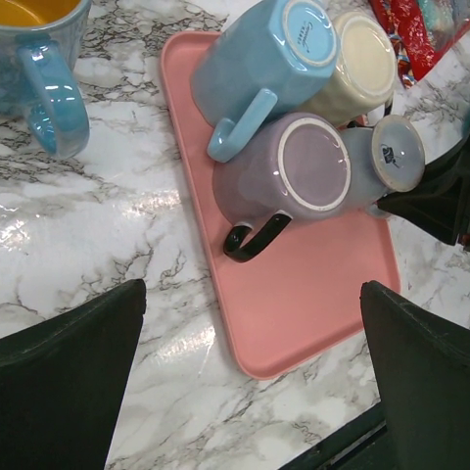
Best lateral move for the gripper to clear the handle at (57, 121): right.
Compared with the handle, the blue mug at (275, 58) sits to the right in the photo.
